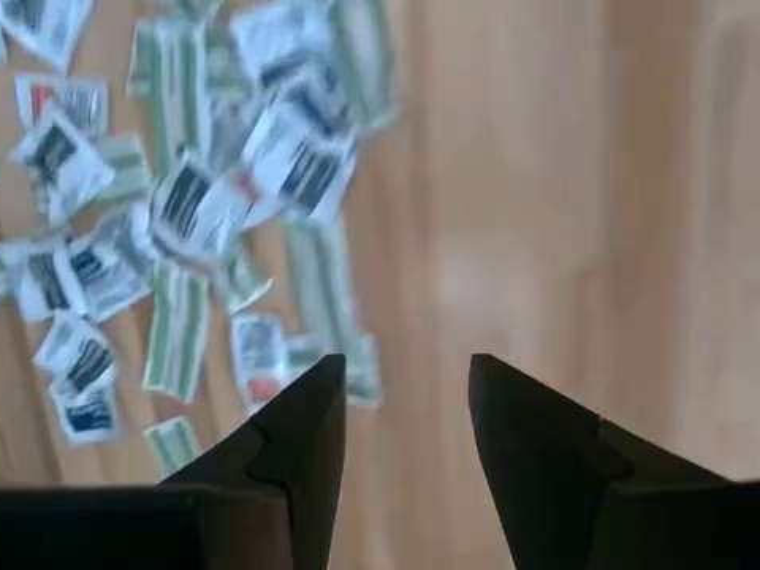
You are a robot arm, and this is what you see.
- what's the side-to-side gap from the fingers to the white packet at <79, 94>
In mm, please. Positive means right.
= -169
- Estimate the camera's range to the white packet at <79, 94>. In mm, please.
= 283
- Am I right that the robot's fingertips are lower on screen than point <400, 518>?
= no
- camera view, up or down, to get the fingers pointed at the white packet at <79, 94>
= up
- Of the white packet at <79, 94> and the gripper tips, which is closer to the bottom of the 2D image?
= the gripper tips
